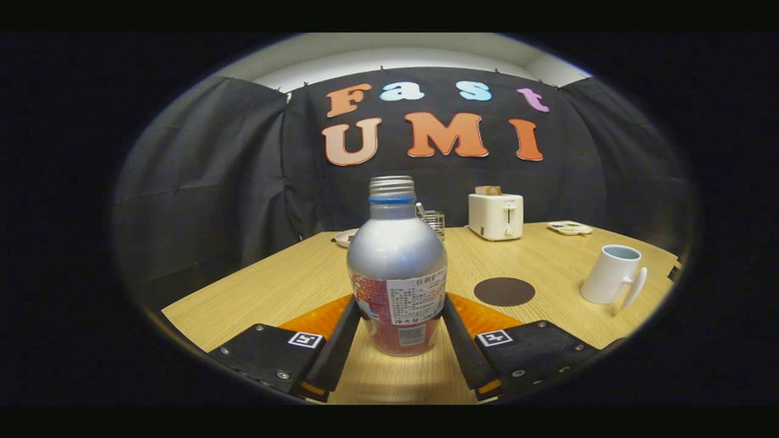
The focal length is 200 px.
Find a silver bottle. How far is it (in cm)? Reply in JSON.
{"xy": [396, 256], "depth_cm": 10.5}
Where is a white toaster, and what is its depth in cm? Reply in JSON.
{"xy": [496, 210], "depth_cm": 53.4}
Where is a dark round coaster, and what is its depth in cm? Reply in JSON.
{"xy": [501, 291], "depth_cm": 27.0}
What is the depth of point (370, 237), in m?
0.113
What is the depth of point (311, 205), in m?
1.126
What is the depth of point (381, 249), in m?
0.108
